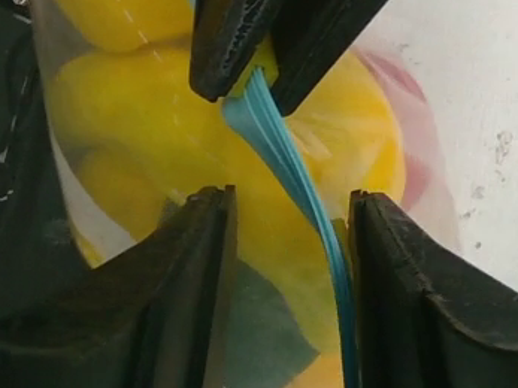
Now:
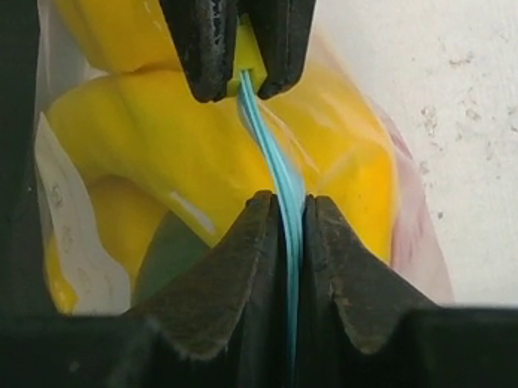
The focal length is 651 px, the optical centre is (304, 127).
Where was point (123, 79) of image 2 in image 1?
moved
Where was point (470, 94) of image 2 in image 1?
out of view
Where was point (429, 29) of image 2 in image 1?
out of view
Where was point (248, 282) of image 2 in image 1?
on the gripper
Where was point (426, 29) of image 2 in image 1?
out of view
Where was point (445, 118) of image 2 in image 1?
out of view
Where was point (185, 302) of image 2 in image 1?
on the gripper
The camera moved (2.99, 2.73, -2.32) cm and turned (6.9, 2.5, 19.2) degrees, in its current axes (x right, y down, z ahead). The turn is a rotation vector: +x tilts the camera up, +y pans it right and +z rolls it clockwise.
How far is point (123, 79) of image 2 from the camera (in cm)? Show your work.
Match in image 1: it moved, so can't triangulate
Depth by eye ≈ 17.5 cm
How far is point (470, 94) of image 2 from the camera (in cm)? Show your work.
Match in image 1: out of view, so can't triangulate
Depth by eye ≈ 46.0 cm
